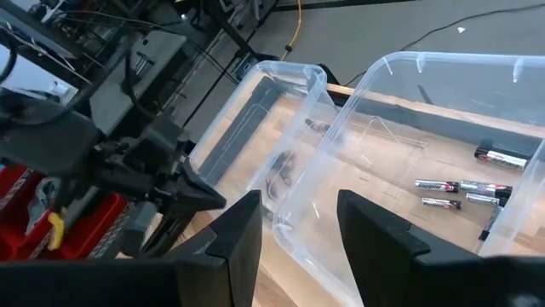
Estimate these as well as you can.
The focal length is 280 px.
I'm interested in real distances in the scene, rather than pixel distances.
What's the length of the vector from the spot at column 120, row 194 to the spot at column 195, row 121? They're about 265.0 cm apart.
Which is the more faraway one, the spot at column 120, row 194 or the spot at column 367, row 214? The spot at column 120, row 194 is deeper.
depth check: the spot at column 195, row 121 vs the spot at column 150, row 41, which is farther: It's the spot at column 195, row 121.
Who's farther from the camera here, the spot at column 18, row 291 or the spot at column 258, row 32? The spot at column 258, row 32 is deeper.
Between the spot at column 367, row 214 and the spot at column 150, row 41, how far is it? roughly 134.0 cm
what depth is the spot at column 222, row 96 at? Close to 276.9 cm.
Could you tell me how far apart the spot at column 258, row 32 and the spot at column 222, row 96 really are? About 90.3 cm, straight-line.
